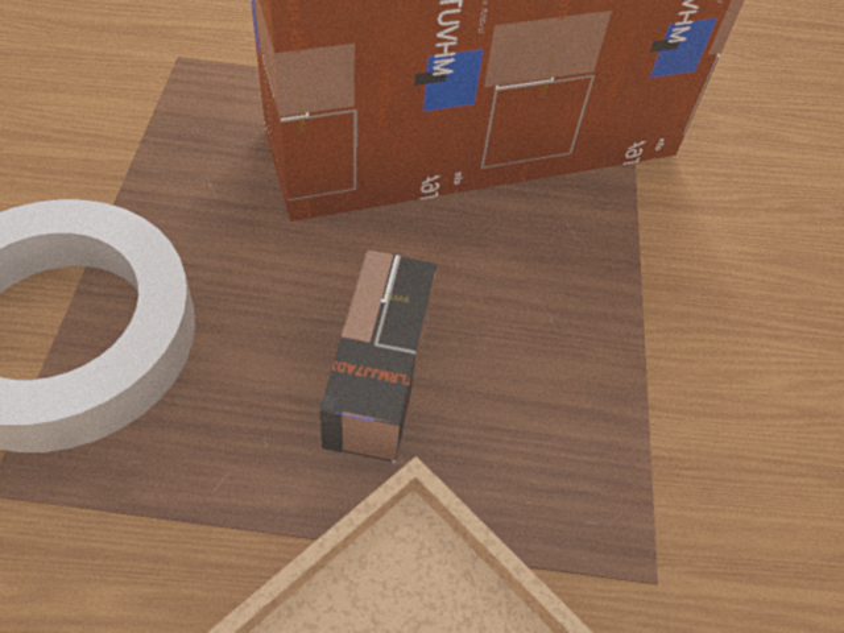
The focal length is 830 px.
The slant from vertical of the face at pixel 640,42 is 0 deg.
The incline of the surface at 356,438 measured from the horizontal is 90 deg.
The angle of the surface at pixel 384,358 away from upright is 90 deg.
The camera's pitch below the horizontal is 55 deg.
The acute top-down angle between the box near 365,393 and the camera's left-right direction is 79 deg.
